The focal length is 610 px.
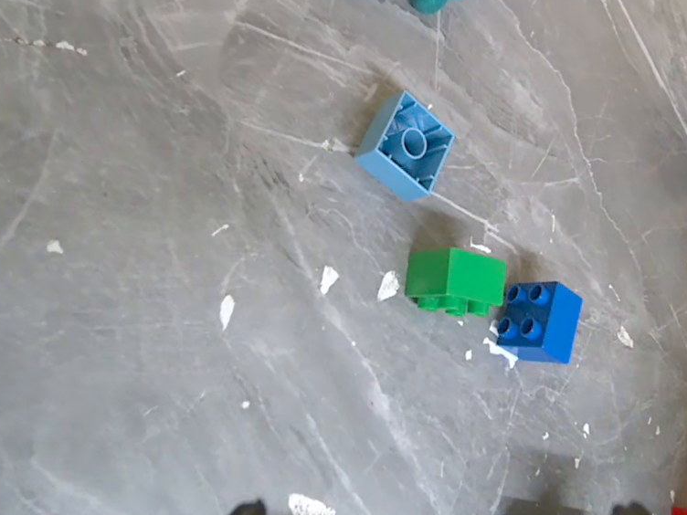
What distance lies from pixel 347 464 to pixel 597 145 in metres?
0.23

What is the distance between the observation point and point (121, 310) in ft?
0.73

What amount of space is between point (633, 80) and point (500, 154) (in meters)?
0.14

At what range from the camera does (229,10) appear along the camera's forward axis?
248mm

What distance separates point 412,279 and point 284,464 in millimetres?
87

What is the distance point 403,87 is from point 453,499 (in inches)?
7.05

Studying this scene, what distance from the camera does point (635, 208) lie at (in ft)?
1.20

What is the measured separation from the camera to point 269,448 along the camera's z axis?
0.803ft

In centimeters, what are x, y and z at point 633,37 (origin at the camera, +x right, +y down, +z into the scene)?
(19.7, -13.9, 37.9)

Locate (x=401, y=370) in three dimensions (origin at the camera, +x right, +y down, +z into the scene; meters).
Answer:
(0.028, 0.045, 0.275)

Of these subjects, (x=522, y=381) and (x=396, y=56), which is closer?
(x=396, y=56)

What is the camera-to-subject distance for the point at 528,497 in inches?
11.99

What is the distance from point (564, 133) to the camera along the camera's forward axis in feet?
1.11

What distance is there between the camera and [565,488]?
0.32 metres

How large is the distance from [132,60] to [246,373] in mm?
115

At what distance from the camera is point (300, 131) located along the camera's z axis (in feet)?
0.85

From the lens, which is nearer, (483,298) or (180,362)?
(180,362)

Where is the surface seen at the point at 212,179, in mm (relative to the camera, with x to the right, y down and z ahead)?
(-48, -29, 240)

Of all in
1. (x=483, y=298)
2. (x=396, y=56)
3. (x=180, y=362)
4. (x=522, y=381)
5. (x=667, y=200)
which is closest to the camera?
(x=180, y=362)

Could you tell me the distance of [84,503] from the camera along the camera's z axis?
216mm

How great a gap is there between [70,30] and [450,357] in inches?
7.80

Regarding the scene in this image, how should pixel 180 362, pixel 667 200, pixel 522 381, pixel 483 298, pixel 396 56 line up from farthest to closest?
pixel 667 200
pixel 522 381
pixel 396 56
pixel 483 298
pixel 180 362

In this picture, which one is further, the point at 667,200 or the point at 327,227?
the point at 667,200
